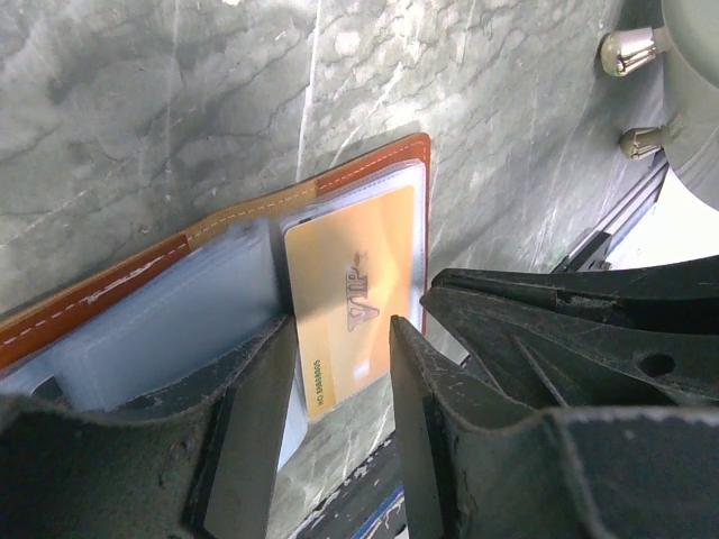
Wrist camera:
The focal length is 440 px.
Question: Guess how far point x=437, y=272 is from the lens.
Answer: Around 22.3 cm

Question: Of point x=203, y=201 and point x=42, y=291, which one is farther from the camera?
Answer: Point x=203, y=201

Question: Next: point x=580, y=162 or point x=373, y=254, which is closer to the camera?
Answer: Point x=373, y=254

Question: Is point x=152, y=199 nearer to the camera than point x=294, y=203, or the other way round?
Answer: Point x=152, y=199

